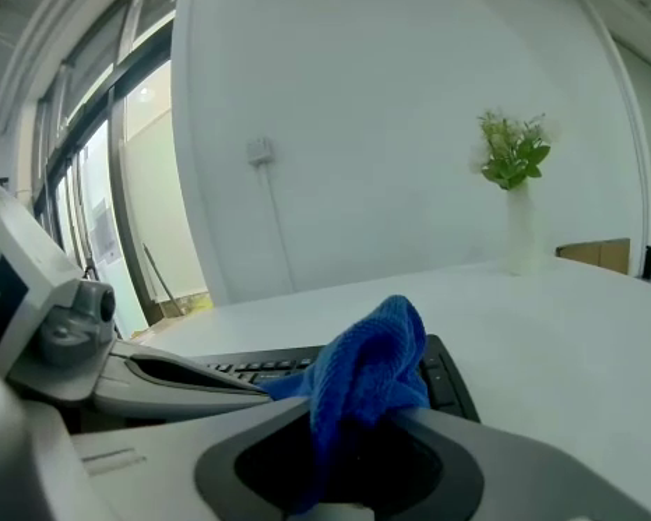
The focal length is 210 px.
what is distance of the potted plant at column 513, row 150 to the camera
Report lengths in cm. 26.3 centimeters
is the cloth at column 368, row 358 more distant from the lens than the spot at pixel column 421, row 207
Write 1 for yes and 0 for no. 0
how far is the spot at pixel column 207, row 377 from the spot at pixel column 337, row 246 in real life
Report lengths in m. 0.641 meters
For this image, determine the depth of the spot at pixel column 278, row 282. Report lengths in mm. 791 millimeters
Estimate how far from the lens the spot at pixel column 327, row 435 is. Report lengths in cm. 6.5 centimeters
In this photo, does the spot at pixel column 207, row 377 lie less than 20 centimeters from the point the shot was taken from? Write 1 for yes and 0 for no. 1
